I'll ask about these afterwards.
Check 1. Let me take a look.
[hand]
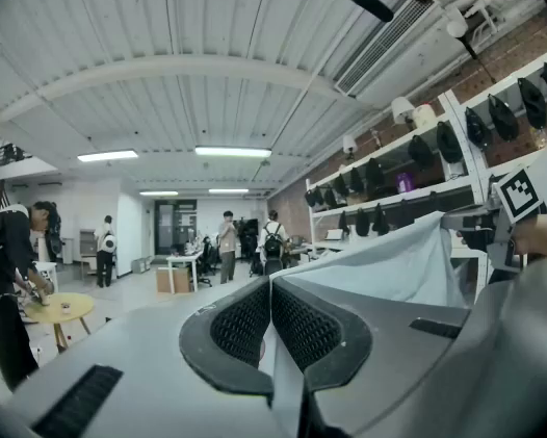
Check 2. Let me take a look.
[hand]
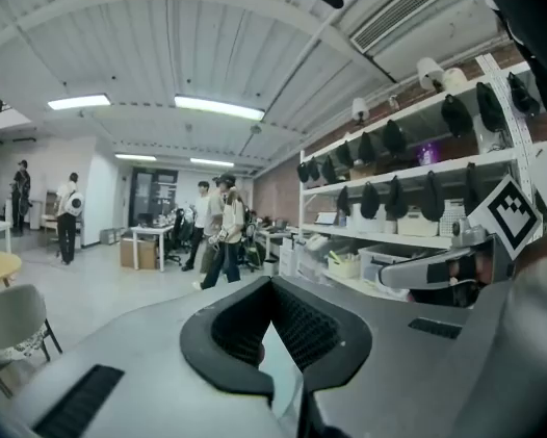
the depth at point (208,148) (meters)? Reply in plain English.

Looks like 3.80 m.

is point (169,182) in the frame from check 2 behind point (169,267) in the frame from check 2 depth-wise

Yes.

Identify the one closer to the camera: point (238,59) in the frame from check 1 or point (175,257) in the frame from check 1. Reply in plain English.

Point (238,59) in the frame from check 1 is in front.

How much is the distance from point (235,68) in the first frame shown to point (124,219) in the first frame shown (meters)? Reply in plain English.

approx 4.77 m

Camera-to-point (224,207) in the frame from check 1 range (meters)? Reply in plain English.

The camera is 5.63 m from point (224,207) in the frame from check 1.

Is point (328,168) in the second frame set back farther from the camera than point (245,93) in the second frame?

No.

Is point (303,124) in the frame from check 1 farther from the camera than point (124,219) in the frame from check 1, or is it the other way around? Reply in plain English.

Point (124,219) in the frame from check 1 is further.

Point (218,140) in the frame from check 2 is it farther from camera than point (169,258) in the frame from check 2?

Yes.

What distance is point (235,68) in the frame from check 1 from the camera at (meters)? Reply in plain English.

It's roughly 1.01 m from the lens.

